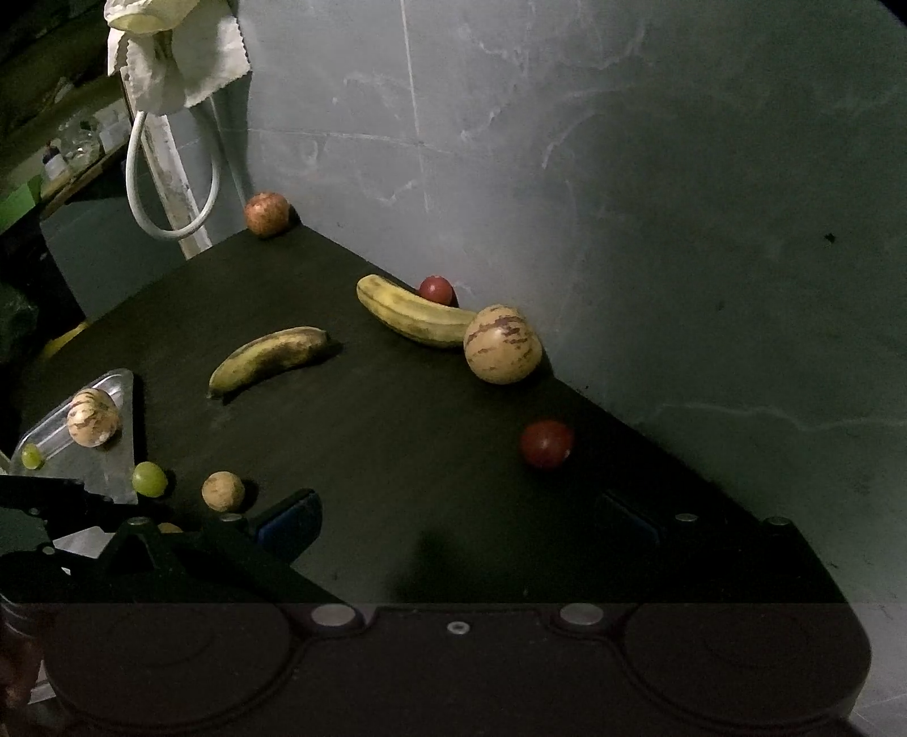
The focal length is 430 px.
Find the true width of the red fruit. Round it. ~3 cm
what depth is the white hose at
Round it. ~58 cm
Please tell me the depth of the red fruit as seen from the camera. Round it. ~24 cm
